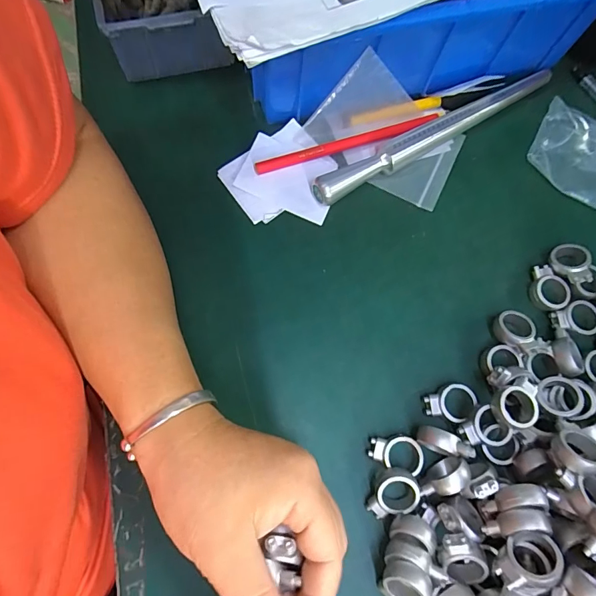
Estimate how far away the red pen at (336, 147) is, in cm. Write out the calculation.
Edges: (254, 169), (436, 118)
Physical size parallel to the image plane ≈ 14.9 cm
Size in the image = √((436 − 254)² + (169 − 118)²) = 189 px
Focal length ≈ 400 px
Depth = focal length × physical size / size in the image = 400 × 14.9 / 189 = 31.5 cm
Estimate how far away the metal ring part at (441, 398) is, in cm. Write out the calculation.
Edges: (422, 402), (478, 402)
Physical size parallel to the image plane ≈ 3.7 cm
Size in the image = 478 − 422 = 56 px
Depth = focal length × physical size / size in the image = 400 × 3.7 / 56 = 26.4 cm
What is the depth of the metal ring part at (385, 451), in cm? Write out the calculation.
Edges: (369, 443), (424, 459)
Physical size parallel to the image plane ≈ 3.7 cm
Size in the image = √((424 − 369)² + (459 − 443)²) = 57 px
Depth = focal length × physical size / size in the image = 400 × 3.7 / 57 = 26.0 cm
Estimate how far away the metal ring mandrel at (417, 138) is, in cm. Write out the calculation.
Edges: (313, 196), (551, 74)
Physical size parallel to the image plane ≈ 21.3 cm
Size in the image = √((551 − 313)² + (196 − 74)²) = 267 px
Depth = focal length × physical size / size in the image = 400 × 21.3 / 267 = 31.9 cm
